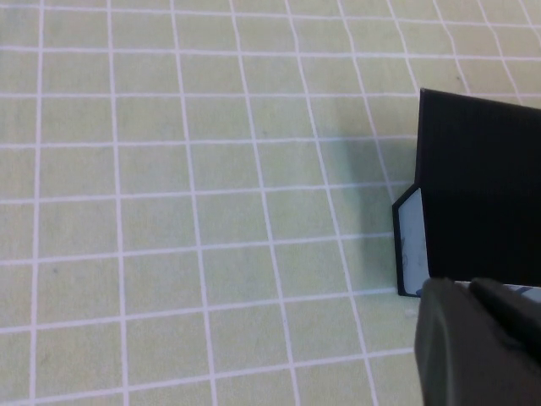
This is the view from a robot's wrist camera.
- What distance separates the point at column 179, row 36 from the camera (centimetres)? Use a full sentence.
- Relative to the camera, the point at column 179, row 36 sits at a depth of 38.5 cm.
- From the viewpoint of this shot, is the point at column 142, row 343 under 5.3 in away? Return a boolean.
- False
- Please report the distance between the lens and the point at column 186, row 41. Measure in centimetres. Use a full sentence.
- Along the camera's viewing axis, the point at column 186, row 41 is 38.4 cm out.
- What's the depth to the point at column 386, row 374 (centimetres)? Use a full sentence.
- Seen from the camera, the point at column 386, row 374 lies at a depth of 30.7 cm.
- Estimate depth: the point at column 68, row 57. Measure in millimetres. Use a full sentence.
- The distance between the lens and the point at column 68, row 57 is 359 mm.
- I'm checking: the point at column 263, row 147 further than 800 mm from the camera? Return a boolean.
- False
